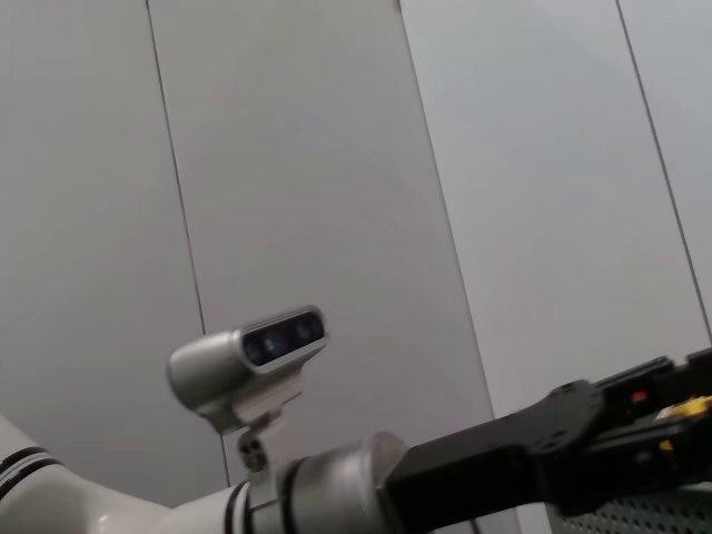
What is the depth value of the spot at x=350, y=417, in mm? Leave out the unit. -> 896
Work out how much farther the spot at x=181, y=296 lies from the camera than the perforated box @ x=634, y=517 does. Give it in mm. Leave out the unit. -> 408
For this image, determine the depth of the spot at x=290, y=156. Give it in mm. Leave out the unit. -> 923
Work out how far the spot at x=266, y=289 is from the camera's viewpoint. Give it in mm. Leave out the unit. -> 869
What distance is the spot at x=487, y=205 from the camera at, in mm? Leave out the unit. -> 986
